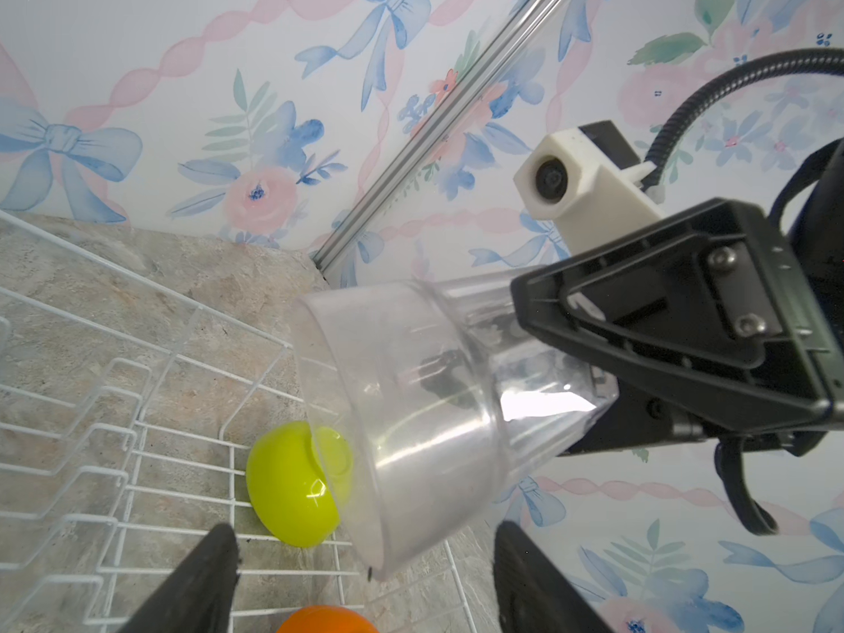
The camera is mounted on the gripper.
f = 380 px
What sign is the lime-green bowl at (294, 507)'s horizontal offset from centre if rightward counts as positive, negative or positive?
negative
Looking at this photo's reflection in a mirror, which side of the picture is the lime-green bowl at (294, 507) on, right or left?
right
